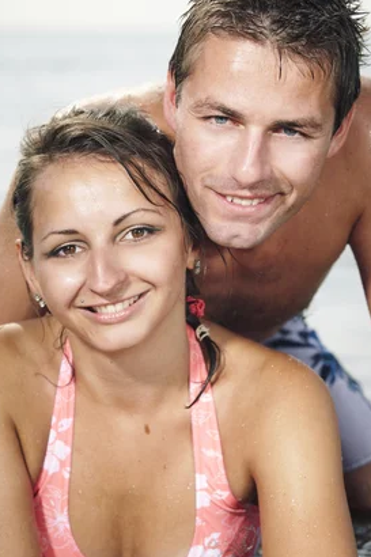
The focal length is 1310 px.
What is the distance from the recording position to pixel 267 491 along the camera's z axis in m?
2.81

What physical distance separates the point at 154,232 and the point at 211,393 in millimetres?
430

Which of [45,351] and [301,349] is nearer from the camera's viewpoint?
[45,351]

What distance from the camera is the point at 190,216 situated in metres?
2.89

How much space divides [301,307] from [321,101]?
1049 mm

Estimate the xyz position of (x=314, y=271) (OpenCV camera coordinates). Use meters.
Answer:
(0.35, -0.02, 3.59)

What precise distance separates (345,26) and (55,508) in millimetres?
1268

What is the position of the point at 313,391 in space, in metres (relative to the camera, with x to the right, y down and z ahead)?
(0.28, 0.25, 2.86)

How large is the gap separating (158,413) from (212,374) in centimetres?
16

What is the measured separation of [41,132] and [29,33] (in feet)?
56.4

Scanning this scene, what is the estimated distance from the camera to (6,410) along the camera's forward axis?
9.44 ft

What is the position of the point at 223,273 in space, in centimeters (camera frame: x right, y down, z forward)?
(10, -1, 348)

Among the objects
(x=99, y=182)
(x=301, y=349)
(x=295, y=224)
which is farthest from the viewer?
(x=301, y=349)

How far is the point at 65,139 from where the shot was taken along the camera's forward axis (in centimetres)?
281

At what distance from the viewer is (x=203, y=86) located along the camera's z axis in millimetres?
2880

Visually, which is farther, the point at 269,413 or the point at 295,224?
the point at 295,224

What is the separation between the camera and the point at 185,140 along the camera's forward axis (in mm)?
2914

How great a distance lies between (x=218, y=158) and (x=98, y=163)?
0.89ft

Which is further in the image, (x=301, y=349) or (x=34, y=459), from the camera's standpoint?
(x=301, y=349)

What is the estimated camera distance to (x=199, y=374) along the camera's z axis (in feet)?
9.81

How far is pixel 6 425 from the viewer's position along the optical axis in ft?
9.40

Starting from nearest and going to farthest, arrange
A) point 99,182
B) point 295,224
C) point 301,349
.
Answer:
point 99,182, point 295,224, point 301,349

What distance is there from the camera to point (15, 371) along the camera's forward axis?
2.94 m
